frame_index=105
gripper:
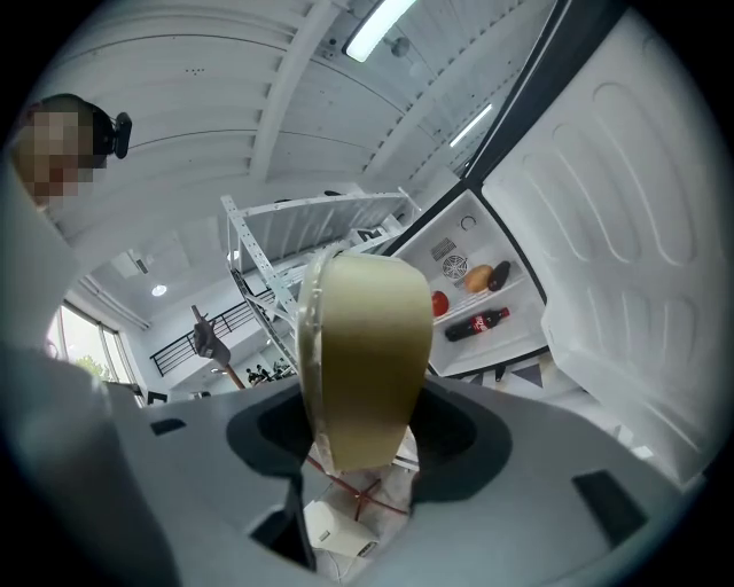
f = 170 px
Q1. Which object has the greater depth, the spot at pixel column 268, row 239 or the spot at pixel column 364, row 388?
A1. The spot at pixel column 268, row 239

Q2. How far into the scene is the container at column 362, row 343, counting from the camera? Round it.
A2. 6 cm

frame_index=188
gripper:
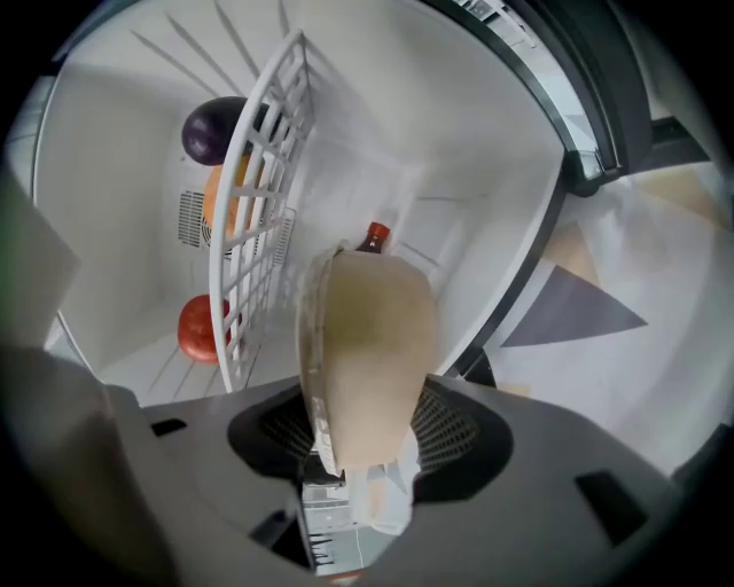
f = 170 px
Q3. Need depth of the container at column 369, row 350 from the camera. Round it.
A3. 6 cm

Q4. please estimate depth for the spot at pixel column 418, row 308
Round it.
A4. 6 cm

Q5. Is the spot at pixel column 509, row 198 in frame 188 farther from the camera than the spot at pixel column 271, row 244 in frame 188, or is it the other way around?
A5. The spot at pixel column 271, row 244 in frame 188

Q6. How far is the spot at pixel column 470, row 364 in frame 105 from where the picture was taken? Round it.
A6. 47 cm

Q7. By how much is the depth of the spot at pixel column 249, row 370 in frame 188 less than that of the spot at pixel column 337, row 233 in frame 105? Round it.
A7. 149 cm

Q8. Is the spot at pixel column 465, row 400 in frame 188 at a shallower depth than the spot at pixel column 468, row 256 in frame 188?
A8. Yes

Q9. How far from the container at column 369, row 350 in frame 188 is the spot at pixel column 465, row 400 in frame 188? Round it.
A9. 4 cm

